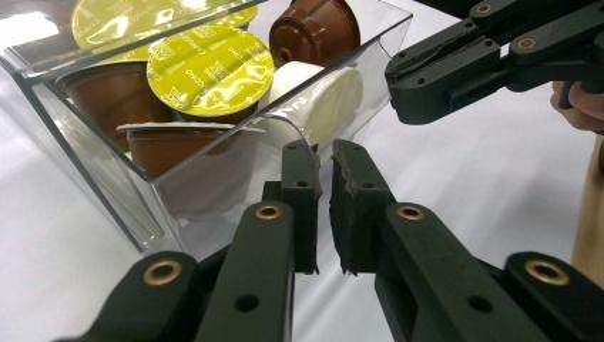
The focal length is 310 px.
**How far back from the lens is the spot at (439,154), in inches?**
Somewhere near 9.5 in.

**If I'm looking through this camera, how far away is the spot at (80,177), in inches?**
Approximately 7.6 in.

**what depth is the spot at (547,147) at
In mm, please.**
Estimated at 262 mm.

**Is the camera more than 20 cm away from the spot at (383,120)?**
Yes

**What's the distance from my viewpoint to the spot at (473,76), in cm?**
I'd say 11.8 cm.

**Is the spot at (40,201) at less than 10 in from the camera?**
Yes

